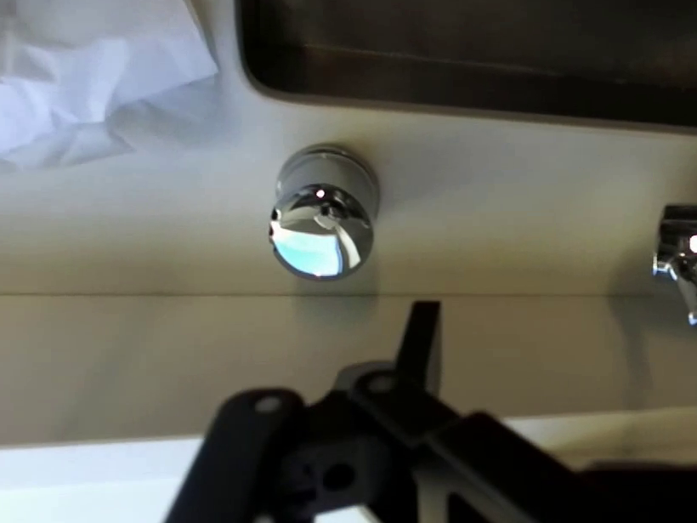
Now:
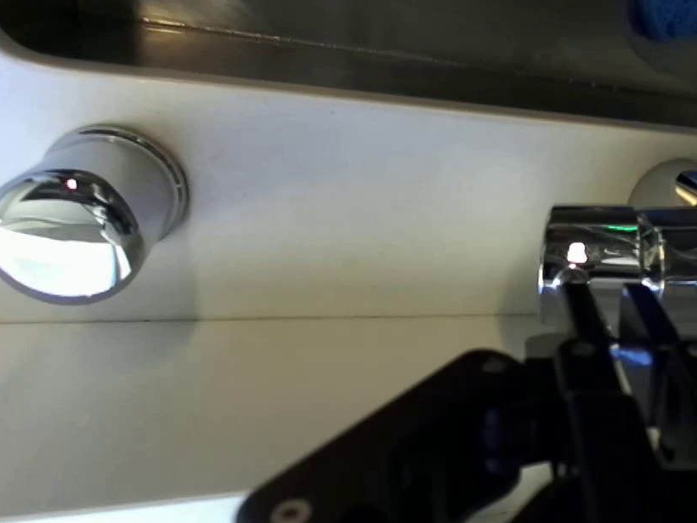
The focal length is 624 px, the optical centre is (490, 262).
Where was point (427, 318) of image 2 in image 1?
[551, 297]
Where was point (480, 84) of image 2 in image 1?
[583, 92]
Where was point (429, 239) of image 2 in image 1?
[557, 231]
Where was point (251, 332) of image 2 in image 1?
hidden
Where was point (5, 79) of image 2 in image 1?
[260, 113]
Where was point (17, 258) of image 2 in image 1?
[290, 248]
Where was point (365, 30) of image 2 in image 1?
[484, 47]
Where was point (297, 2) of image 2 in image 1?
[429, 26]
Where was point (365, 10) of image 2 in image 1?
[486, 30]
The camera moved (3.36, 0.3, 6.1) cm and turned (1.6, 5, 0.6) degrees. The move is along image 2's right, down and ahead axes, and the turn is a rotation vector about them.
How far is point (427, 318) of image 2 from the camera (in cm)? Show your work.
Match in image 1: (551, 297)
Lens distortion: small
Corrected for the turn = (551, 297) rotated by (-1.6, -5, -0.6) degrees = (497, 314)
Parallax in x = 497 − 427 = 70 px
Pixels from centre = 497 − 490 = 7 px
Depth = (focal length × move right − pixels from centre × move ahead) / parallax = (624 × 3.36 − 7 × 6.1) / 70 = (2096.64 − 42.7) / 70 = 2053.94 / 70 = 29.3 cm
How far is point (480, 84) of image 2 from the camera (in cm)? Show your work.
Match in image 1: (583, 92)
Lens distortion: small
Corrected for the turn = (583, 92) rotated by (-1.6, -5, -0.6) degrees = (526, 111)
Parallax in x = 526 − 480 = 46 px
Pixels from centre = 526 − 490 = 36 px
Depth = (focal length × move right − pixels from centre × move ahead) / parallax = (624 × 3.36 − 36 × 6.1) / 46 = (2096.64 − 219.6) / 46 = 1877.04 / 46 = 40.8 cm
